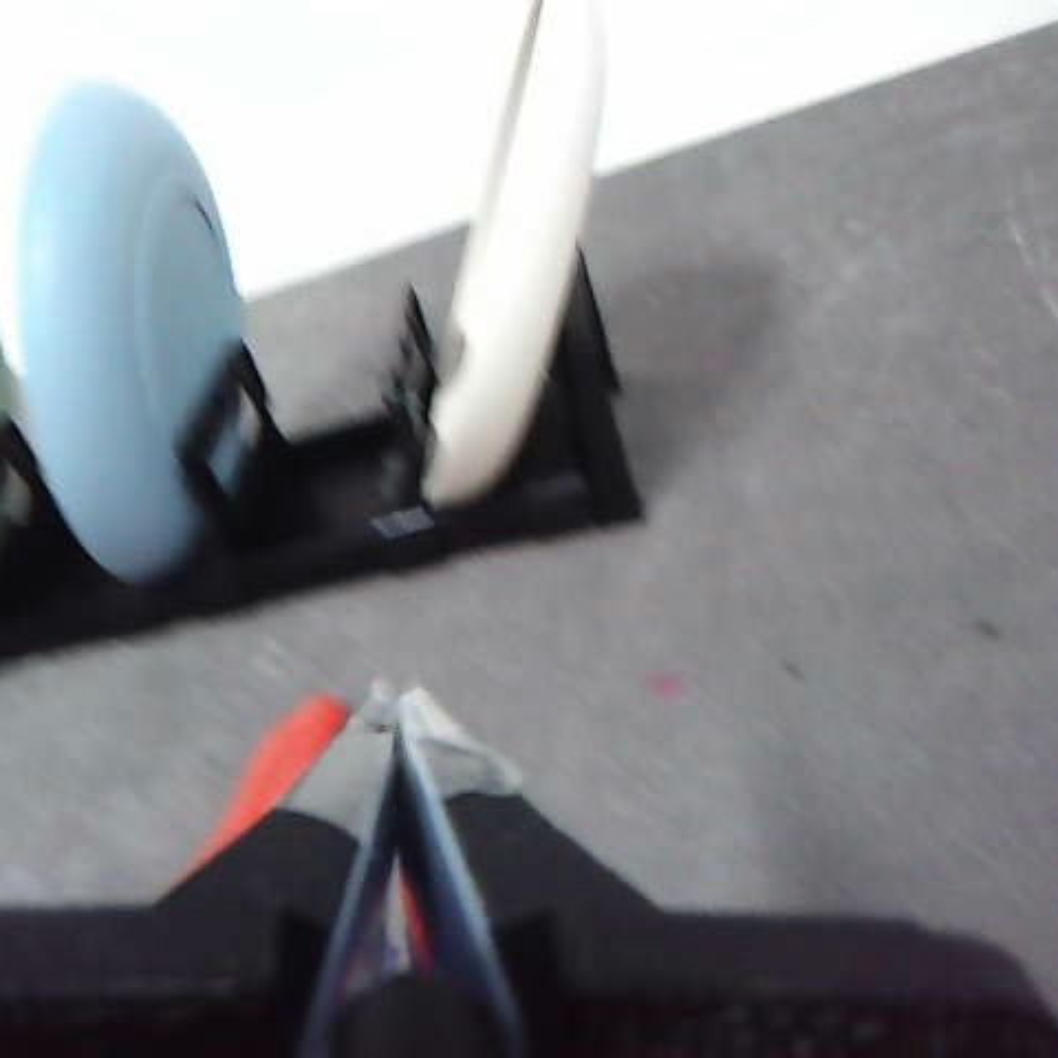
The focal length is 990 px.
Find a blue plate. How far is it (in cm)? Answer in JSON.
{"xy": [128, 298], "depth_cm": 34.0}
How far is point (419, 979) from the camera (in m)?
0.08
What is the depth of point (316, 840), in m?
0.09
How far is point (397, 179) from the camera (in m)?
0.73
